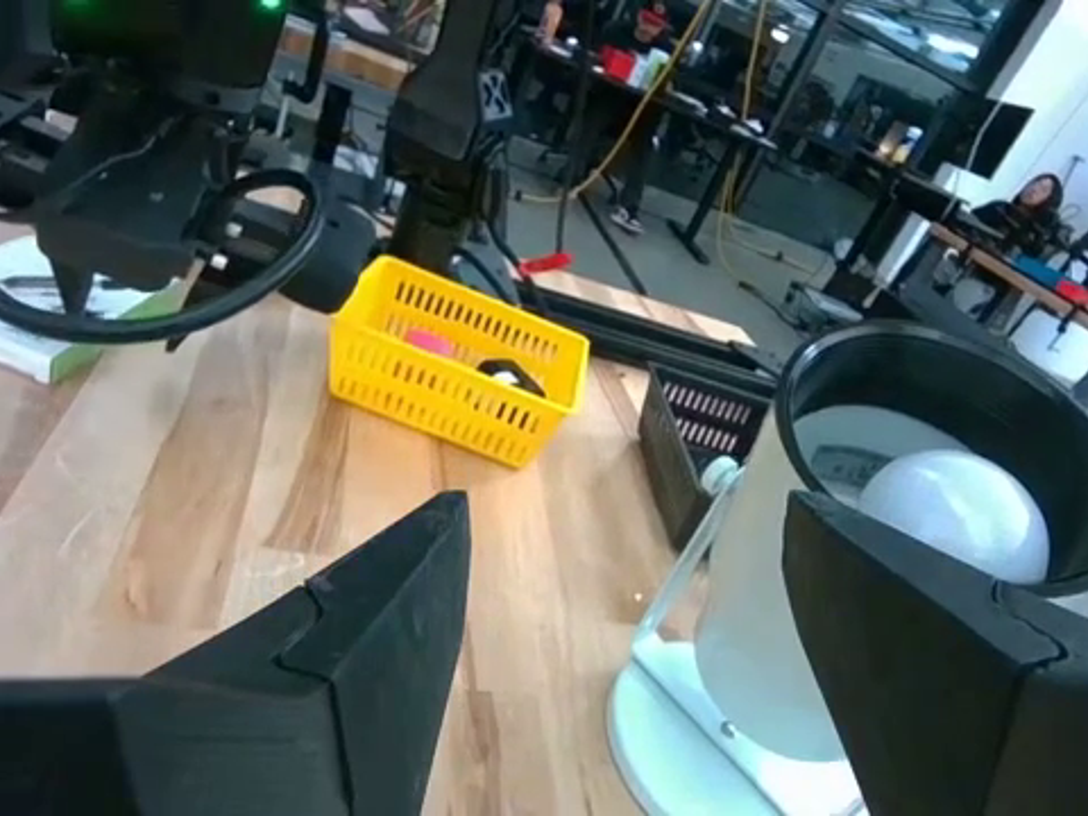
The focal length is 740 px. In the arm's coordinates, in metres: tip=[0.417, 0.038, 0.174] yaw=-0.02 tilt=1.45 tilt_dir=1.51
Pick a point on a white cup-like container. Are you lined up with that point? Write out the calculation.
White cup-like container: pixel (753, 608)
Spot straight below the gripper: below the image
Error right in the image ≈ 0.084 m
Error up in the image ≈ 0.100 m
Image right, in the arm's axes = (cos(yaw), sin(yaw)) = (cos(-0.02), sin(-0.02)) = (1.000, -0.020)
Image up, in the arm's axes = (-sin(yaw), cos(yaw)) = (0.020, 1.000)
Move = error right × image right + error up × image up = 0.084 × (1.000, -0.020) + 0.100 × (0.020, 1.000) = (0.086, 0.098) m
Target = tip + move = (0.417, 0.038) + (0.086, 0.098) = (0.503, 0.136) m
Distance to move = √(0.086² + 0.098²) = 0.130 m
Lined up (within 0.02 m)? 0.130 ≥ 0.02, so no
